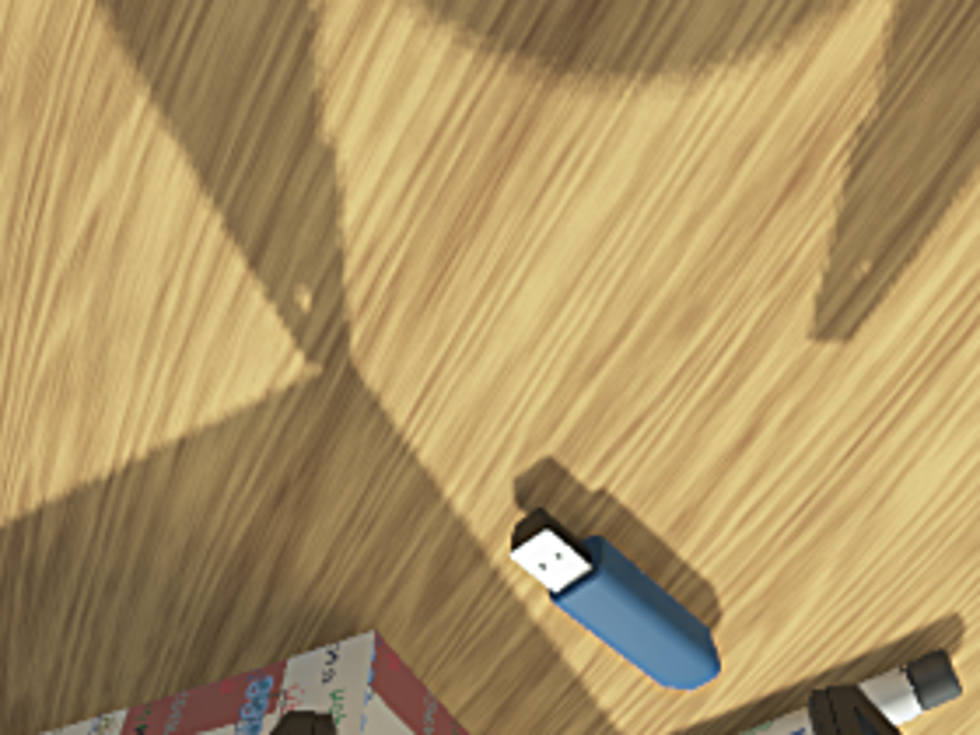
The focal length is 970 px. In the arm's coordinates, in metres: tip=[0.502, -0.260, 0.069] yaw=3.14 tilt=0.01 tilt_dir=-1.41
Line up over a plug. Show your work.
Plug: at (617, 603)
Going straight down, the gripper lands at: (565, 570)
Error right in the picture ≈ 0.009 m
Error up in the picture ≈ -0.006 m
Picture right, in the arm's axes = (cos(yaw), sin(yaw)) = (cos(3.14), sin(3.14)) = (-1.000, 0.002)
Picture up, in the arm's axes = (-sin(yaw), cos(yaw)) = (-0.002, -1.000)
Move = error right * picture right + error up * picture up = 0.009 * (-1.000, 0.002) + (-0.006) * (-0.002, -1.000) = (-0.009, 0.006) m
Target = tip + move = (0.502, -0.260) + (-0.009, 0.006) = (0.493, -0.254) m
Distance to move = sqrt((-0.009)^2 + 0.006^2) = 0.011 m
Already lined up (within 0.02 m)? 0.011 < 0.02, so yes
